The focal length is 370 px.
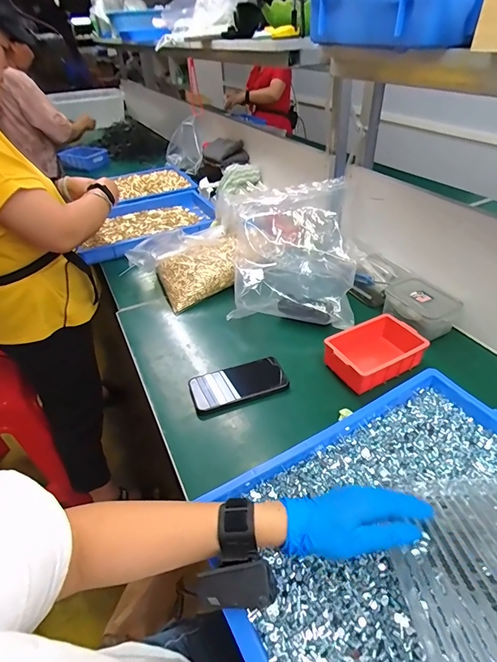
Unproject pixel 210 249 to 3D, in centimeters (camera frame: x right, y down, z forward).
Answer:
(-8.8, -18.9, 84.8)

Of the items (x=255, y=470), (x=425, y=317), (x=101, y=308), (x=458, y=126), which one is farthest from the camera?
(x=458, y=126)

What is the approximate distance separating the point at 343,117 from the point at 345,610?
89.9cm

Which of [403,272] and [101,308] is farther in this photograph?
[101,308]

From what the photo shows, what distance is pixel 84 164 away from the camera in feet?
5.294

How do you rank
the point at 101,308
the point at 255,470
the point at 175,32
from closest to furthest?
the point at 255,470 → the point at 101,308 → the point at 175,32

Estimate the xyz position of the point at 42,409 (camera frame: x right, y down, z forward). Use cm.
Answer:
(-58.0, 22.2, 103.0)

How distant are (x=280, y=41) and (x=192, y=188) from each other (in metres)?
0.613

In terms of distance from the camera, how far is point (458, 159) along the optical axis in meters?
1.671

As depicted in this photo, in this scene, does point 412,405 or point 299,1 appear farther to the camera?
point 299,1

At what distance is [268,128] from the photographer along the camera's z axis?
2.069 m

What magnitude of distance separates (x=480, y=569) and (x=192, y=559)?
0.873 feet

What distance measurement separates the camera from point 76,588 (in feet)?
1.102

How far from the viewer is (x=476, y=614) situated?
293 mm

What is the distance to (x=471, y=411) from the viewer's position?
53.0 centimetres

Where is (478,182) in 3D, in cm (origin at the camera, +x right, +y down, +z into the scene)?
(106.4, -69.0, 169.2)

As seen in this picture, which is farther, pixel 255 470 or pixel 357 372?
pixel 357 372

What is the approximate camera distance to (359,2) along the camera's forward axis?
19.08 inches

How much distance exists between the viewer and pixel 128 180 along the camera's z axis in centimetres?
128.7

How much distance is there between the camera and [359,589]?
14.77 inches

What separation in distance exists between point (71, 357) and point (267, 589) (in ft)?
2.635

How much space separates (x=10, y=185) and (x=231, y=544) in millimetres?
722

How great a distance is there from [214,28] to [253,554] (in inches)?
55.48
